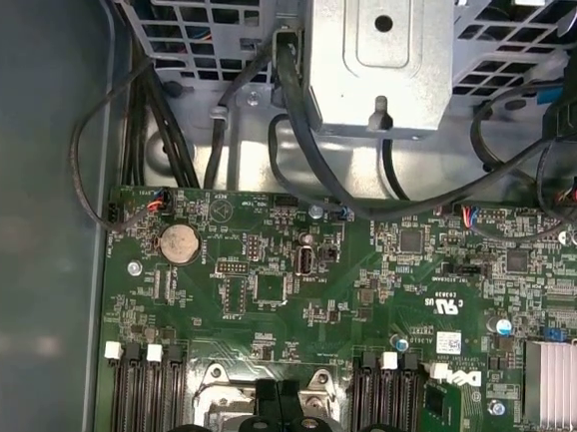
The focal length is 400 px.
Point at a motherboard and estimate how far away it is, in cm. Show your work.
Pixel: (418, 324)
Opposite edges: (101, 323), (570, 340)
Span in the image = sqrt((570 - 101)^2 + (340 - 323)^2) = 469 px
Physical span: about 24.8 cm
Distance = focal length * physical span / span in the image = 400 * 24.8 / 469 = 21.2 cm
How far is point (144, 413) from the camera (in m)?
0.204
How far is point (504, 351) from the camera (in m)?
0.208
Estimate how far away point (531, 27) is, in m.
0.158
